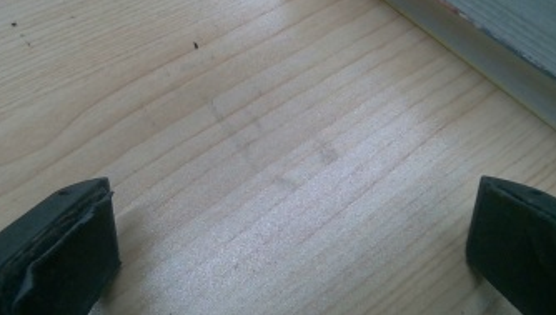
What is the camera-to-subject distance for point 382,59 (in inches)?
5.16

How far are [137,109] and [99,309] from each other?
0.062m

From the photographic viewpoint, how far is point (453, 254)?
0.100 meters

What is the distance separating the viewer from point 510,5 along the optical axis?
106 mm

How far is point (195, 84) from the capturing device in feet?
0.402

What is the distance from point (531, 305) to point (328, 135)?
0.065m

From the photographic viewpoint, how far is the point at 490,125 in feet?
0.393

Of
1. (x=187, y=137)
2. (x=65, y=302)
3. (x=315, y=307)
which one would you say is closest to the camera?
(x=65, y=302)

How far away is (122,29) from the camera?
133 millimetres

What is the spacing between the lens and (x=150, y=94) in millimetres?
120

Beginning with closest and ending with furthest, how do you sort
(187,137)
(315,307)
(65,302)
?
(65,302) → (315,307) → (187,137)

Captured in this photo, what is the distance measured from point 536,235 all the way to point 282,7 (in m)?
0.112

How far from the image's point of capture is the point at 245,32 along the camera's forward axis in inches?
5.29

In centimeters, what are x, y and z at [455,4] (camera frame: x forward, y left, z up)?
(11.8, -5.5, 4.8)

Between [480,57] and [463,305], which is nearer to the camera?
[463,305]

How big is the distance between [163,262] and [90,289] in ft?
0.081

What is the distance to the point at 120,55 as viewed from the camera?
0.127 metres

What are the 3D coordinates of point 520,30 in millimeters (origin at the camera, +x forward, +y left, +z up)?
(107, -68, 36)

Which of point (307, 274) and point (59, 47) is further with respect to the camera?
point (59, 47)

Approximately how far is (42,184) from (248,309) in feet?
0.234

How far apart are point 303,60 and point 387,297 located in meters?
0.081

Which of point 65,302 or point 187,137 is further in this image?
point 187,137

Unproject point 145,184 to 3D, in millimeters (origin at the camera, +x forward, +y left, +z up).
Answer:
(104, 39, -8)
